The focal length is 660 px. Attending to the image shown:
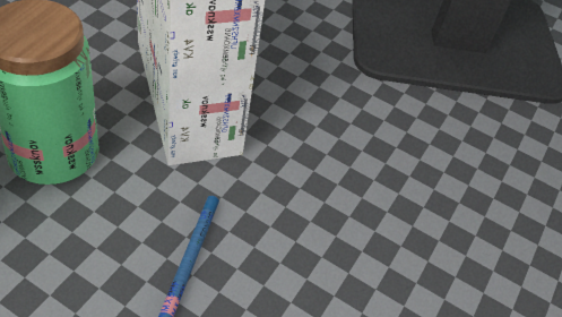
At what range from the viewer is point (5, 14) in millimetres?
441

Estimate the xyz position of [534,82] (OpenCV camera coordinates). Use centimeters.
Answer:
(25.3, -7.6, 66.1)

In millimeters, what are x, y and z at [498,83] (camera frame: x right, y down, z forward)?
(214, -74, 652)

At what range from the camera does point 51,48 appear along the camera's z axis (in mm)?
426

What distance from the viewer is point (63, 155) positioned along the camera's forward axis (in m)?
0.489

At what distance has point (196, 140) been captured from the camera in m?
0.529

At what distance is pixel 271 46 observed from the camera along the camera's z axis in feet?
2.154

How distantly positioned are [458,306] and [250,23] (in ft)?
0.843

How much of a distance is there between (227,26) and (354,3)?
0.967 ft

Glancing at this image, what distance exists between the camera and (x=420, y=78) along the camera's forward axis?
64.1cm

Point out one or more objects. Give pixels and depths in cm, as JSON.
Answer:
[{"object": "pen", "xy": [181, 279], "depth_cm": 46.8}, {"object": "jar", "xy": [41, 90], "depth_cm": 43.4}]

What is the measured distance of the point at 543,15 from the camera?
2.425 ft

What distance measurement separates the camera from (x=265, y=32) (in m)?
0.670
